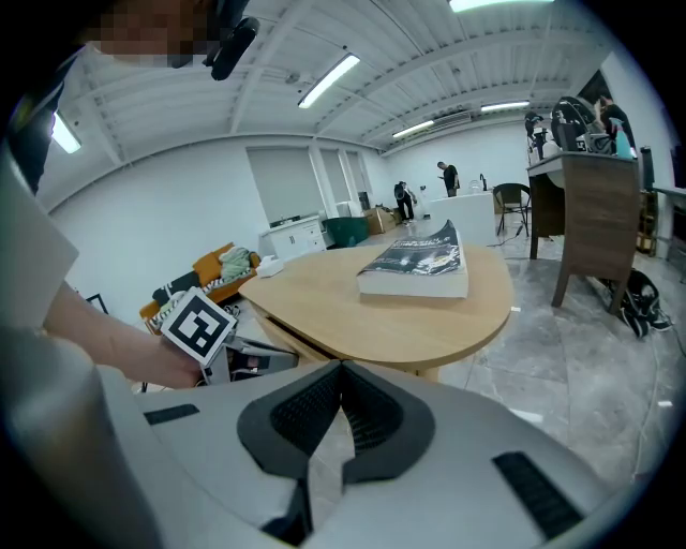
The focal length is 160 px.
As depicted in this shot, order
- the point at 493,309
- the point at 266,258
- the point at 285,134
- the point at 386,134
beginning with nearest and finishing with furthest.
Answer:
the point at 493,309
the point at 266,258
the point at 285,134
the point at 386,134

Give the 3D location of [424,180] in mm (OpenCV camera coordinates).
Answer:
(2602, -3125, 4409)

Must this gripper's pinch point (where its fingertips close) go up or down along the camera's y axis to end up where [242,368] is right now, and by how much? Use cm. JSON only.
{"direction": "down", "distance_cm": 6.5}

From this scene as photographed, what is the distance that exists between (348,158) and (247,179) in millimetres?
3086

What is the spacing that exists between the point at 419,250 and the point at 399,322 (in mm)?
179

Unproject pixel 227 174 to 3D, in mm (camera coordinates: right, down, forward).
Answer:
(-1981, -1780, 2137)

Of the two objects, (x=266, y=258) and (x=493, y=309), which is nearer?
(x=493, y=309)

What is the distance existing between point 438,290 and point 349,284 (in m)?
0.198

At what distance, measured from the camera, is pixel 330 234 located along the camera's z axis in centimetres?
361.7

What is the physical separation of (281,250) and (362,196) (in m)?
3.349

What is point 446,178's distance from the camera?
3.508 metres

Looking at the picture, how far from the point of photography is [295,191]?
10.366ft

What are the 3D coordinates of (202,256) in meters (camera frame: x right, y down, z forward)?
(-2.205, -0.334, 2.040)

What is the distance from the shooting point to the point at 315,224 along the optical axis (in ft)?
9.529

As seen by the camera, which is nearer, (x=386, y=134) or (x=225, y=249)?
(x=225, y=249)

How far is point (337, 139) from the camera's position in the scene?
3.370m

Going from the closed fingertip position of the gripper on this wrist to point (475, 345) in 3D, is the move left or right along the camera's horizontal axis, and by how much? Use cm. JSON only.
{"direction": "right", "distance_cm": 14.2}

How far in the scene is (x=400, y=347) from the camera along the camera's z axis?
16.7 cm

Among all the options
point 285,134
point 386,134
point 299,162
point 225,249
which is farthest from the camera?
point 386,134

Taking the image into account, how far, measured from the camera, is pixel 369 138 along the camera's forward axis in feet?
12.376

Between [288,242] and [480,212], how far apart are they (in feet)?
8.778

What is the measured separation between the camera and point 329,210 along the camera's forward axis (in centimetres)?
376.2

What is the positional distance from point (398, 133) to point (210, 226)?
16.307 ft

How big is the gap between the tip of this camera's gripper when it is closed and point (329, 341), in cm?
11.1

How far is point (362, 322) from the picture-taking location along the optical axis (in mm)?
230

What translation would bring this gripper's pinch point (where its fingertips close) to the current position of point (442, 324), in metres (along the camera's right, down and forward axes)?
(0.127, 0.003, 0.069)

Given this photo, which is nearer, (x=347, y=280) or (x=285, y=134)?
(x=347, y=280)
